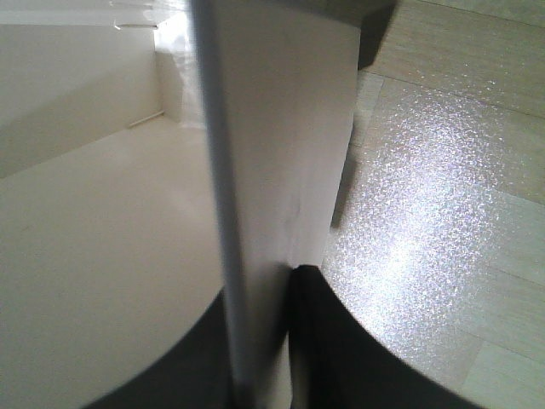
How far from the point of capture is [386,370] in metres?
0.072

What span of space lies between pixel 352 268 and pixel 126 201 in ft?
1.461

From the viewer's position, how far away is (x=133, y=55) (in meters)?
0.478

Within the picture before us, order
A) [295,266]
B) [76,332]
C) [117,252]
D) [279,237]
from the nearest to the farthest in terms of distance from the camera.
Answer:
[279,237] → [295,266] → [76,332] → [117,252]

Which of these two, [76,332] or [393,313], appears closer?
[76,332]

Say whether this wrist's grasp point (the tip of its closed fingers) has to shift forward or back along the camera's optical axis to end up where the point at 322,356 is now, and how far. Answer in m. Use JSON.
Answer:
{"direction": "back", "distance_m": 0.044}

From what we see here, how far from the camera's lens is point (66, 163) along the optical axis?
405 mm

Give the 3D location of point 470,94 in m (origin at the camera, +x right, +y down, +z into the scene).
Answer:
(0.278, -0.138, 0.604)

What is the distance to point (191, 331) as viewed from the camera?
0.083 m

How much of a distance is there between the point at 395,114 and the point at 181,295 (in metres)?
0.484

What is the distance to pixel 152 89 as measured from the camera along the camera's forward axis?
554 millimetres

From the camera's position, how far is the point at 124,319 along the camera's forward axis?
0.240 m

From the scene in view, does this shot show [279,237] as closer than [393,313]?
Yes

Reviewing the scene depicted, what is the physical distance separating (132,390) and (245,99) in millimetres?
51

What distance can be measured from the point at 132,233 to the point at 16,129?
144 mm

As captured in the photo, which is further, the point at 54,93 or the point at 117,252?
the point at 54,93

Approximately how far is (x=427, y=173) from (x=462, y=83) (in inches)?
5.41

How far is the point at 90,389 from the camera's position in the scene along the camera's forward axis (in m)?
0.202

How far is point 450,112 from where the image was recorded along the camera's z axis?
2.023 feet

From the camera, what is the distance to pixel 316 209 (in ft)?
0.559

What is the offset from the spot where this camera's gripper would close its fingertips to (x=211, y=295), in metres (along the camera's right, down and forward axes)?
(-0.040, 0.036, 0.145)

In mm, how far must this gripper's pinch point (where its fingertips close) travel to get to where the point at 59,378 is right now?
145

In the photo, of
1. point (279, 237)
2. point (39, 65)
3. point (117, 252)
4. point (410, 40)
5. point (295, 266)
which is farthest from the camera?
point (410, 40)

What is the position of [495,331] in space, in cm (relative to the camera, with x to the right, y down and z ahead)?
(33.9, 21.7, 65.4)

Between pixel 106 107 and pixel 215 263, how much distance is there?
0.826 ft

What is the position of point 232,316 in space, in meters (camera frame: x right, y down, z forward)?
(-0.007, 0.021, 0.071)

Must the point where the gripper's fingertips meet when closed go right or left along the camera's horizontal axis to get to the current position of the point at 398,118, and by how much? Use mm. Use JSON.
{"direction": "right", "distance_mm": 188}
